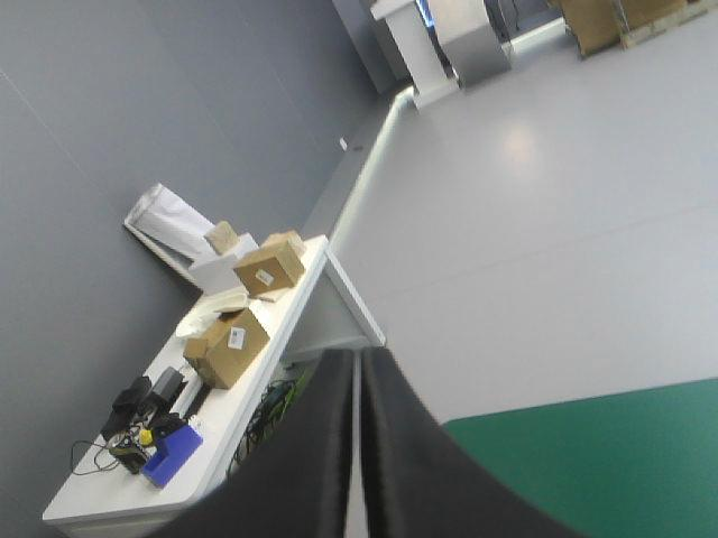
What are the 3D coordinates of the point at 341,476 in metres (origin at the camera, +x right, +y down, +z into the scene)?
(-0.002, 0.034, 0.080)

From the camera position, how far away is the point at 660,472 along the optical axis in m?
0.632

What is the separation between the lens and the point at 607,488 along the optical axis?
64.7 centimetres

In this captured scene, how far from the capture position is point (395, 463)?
7.6cm

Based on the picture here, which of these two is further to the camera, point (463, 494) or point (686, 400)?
point (686, 400)

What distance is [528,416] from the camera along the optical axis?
789 millimetres

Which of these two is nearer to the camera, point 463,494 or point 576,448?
point 463,494

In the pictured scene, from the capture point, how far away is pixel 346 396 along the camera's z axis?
0.095 m

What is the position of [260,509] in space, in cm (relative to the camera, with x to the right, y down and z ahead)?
(-1.1, 3.0, 6.3)

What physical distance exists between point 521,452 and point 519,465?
0.067 ft

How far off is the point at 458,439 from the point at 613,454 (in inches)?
8.46

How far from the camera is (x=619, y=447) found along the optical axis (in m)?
0.681

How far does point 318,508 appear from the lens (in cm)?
6.3

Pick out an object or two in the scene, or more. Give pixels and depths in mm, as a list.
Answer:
- cover [583, 450]: 702 mm

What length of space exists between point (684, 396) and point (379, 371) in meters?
0.738

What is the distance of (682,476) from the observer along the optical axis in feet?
2.015
